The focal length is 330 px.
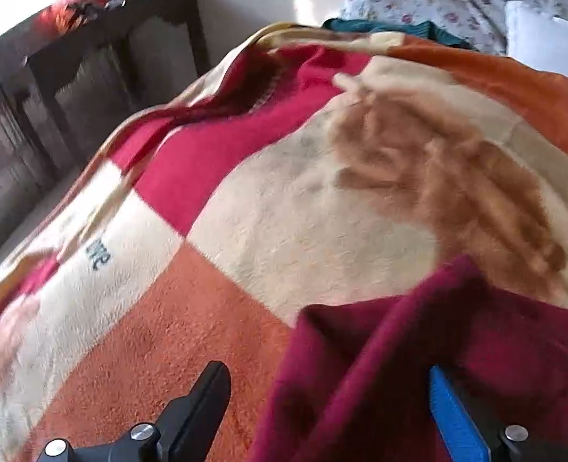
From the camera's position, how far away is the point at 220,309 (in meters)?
0.175

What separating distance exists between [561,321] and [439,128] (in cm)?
15.9

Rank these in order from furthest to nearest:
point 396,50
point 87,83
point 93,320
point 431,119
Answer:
point 87,83 → point 396,50 → point 431,119 → point 93,320

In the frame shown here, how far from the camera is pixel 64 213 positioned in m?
0.334

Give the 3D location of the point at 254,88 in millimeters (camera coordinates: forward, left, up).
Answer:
(373, 39, 174)

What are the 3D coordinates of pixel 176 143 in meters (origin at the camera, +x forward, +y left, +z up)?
(0.279, 0.098, 0.081)

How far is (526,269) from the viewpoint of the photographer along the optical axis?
14.6 cm

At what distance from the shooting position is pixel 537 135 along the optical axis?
0.210m

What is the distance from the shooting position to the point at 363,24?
516 mm

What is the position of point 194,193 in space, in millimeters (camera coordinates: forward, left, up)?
(226, 64, 28)

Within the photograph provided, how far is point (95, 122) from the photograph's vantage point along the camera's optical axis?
6.099 feet

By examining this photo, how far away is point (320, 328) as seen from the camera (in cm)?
11.8

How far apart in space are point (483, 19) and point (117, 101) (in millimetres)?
2171

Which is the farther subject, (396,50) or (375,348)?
(396,50)

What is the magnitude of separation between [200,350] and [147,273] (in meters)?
0.073

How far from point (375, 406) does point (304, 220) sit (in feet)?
0.340

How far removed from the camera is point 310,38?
352 millimetres

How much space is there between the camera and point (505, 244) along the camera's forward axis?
0.157 metres

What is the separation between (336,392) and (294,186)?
4.82 inches

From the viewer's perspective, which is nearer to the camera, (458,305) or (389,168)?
(458,305)

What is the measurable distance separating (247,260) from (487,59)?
317 mm

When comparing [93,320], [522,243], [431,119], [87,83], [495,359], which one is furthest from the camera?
[87,83]

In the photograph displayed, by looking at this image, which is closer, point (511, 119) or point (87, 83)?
point (511, 119)
